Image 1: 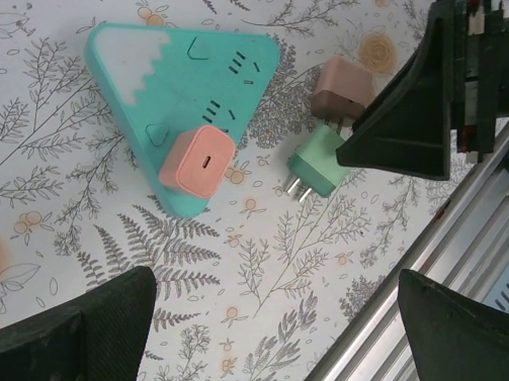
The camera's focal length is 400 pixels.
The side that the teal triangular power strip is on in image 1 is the left.
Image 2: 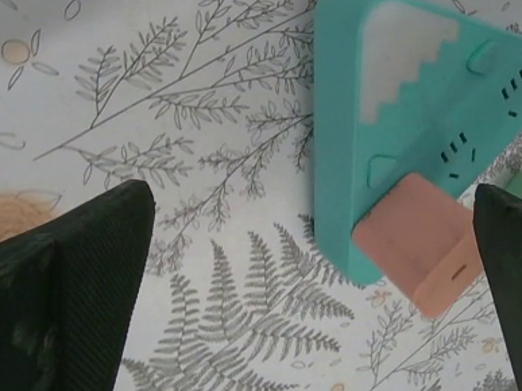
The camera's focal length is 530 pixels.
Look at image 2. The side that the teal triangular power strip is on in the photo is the right.
